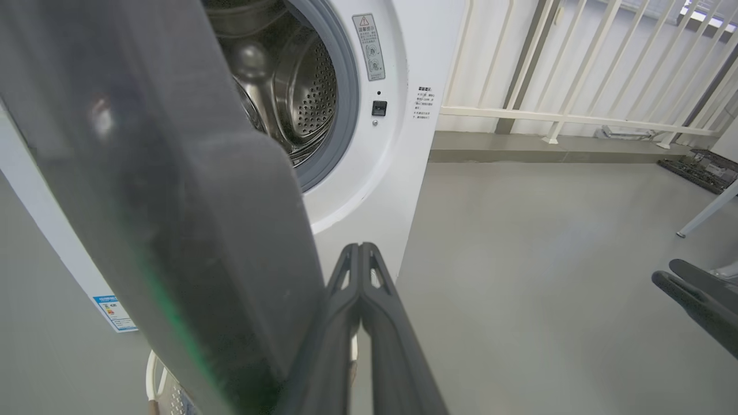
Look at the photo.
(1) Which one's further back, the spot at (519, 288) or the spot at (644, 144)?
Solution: spot at (644, 144)
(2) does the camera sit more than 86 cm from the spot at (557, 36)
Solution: Yes.
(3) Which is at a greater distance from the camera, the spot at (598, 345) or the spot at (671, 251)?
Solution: spot at (671, 251)
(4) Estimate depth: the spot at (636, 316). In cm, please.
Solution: 69.6
